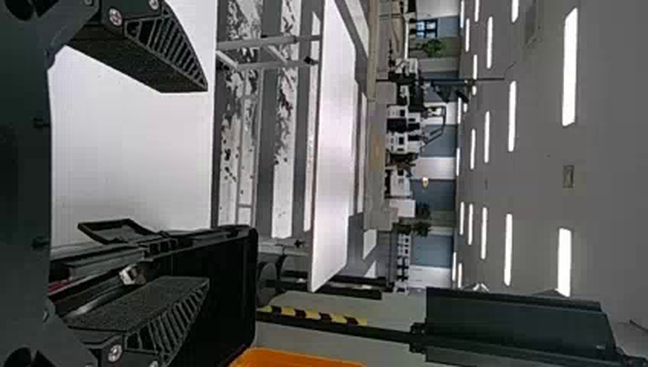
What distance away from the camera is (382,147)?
7.491 meters

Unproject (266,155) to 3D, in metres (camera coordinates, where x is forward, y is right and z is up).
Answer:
(2.480, -0.466, 0.200)

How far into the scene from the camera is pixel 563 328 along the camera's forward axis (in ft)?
4.491

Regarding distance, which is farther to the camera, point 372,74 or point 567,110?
point 372,74

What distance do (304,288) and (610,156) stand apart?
2888mm

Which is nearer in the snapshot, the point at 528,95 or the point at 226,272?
the point at 226,272

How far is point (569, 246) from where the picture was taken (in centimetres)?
353.9

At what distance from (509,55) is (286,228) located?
5807 mm

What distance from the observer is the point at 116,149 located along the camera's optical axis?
1.403ft

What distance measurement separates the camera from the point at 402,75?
8380mm

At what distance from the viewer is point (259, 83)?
1.901 m

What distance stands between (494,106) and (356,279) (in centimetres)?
645.5

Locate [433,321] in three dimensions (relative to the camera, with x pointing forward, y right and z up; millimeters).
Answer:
(1499, 472, -635)

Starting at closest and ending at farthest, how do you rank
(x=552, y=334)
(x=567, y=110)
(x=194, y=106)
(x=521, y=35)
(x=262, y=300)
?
(x=194, y=106) → (x=552, y=334) → (x=262, y=300) → (x=567, y=110) → (x=521, y=35)

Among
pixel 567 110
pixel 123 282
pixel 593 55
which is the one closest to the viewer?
pixel 123 282

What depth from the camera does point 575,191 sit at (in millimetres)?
3503

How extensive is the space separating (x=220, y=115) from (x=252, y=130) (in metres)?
0.367

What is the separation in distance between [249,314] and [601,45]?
13.529 ft

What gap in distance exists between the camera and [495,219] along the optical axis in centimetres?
693.2

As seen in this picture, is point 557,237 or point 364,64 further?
point 364,64

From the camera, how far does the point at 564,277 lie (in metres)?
3.576

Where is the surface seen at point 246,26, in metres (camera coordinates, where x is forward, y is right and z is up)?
(2.109, -0.525, 0.992)

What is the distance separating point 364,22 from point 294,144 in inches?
159.18
